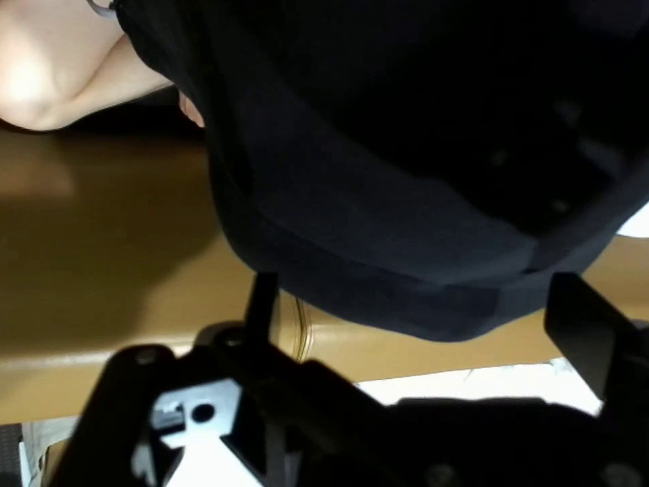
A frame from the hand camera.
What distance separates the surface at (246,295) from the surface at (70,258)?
approximately 0.224 m
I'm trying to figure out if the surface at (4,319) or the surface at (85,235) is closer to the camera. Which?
the surface at (4,319)
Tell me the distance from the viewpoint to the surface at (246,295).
approximately 0.683 m
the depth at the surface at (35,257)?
approximately 0.598 m
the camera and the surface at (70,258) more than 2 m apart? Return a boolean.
false
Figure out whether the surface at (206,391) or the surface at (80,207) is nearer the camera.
the surface at (206,391)
